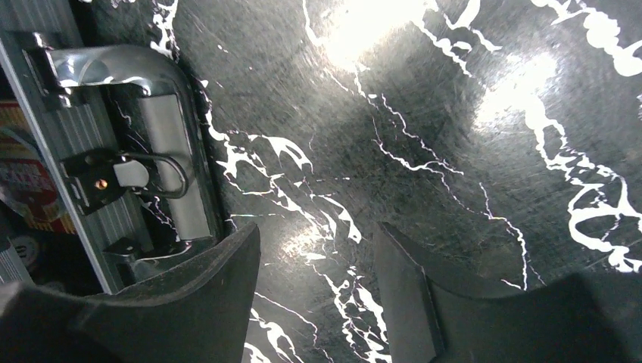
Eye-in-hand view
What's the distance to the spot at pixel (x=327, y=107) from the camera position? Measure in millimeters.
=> 163 millimeters
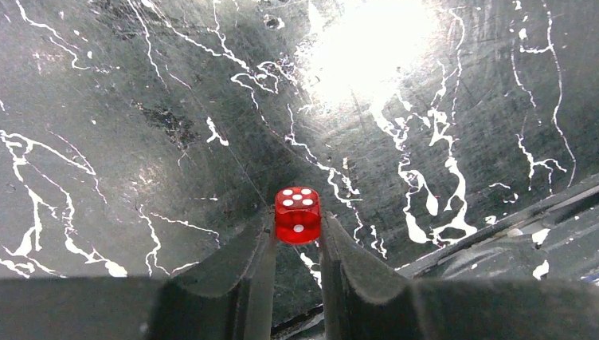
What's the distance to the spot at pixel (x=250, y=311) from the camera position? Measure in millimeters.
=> 80 millimeters
